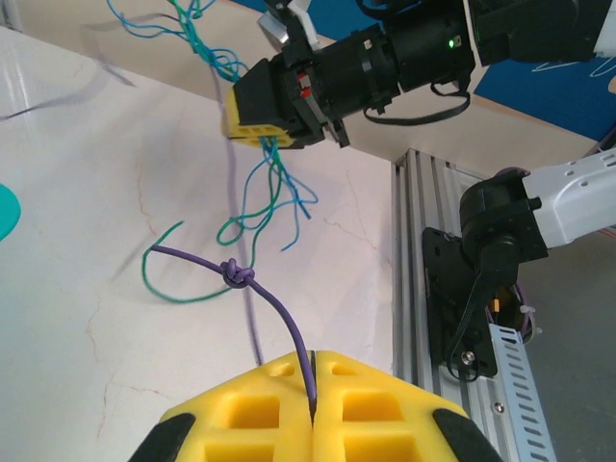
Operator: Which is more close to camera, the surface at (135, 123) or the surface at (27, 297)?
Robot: the surface at (27, 297)
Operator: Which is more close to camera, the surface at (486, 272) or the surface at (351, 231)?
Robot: the surface at (486, 272)
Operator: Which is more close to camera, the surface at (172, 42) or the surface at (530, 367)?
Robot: the surface at (530, 367)
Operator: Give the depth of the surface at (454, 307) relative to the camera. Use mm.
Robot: 413 millimeters
